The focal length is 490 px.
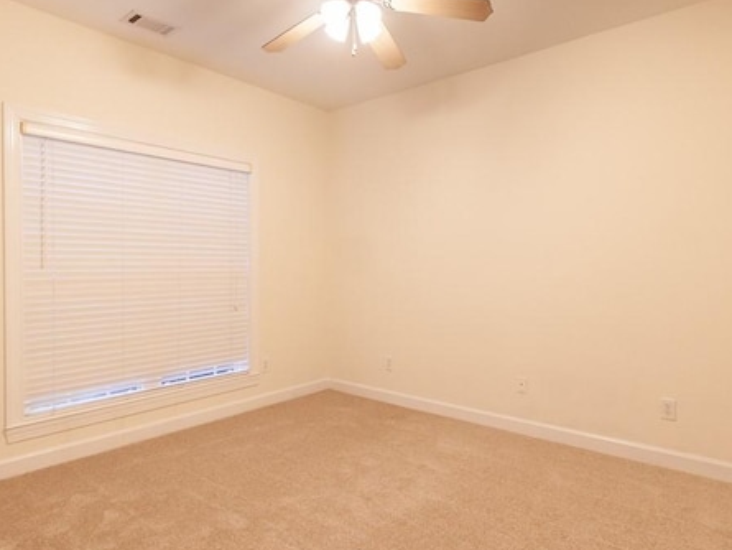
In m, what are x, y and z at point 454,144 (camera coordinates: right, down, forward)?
(0.70, -1.03, 3.84)

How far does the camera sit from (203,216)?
3.76 metres

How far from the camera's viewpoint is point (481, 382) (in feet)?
12.2

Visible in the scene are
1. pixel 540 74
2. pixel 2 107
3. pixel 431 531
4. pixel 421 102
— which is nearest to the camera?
pixel 431 531

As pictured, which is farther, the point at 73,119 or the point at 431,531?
the point at 73,119

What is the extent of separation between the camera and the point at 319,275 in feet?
15.6

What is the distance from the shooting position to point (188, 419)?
3.62 meters

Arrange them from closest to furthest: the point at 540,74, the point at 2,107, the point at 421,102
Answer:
the point at 2,107
the point at 540,74
the point at 421,102

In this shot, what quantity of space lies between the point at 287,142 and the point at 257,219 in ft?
2.61

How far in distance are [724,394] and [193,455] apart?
10.2 ft

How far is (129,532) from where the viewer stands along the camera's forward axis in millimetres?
2180

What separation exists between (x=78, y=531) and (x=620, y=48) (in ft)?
12.9

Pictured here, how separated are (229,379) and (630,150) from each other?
328 centimetres

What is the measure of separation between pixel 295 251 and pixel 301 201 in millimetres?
467

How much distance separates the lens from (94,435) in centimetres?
313

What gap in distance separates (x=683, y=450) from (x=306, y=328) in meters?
2.99

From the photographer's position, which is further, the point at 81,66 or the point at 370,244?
the point at 370,244

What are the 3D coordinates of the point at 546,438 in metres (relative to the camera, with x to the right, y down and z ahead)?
(1.23, 1.11, 3.37)

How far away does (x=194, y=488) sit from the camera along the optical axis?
8.61 ft

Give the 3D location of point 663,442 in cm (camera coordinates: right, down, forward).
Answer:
(176, 98, 292)

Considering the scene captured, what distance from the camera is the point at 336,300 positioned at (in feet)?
15.4

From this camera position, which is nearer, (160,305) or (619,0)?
(619,0)

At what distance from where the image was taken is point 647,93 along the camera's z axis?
9.67 feet
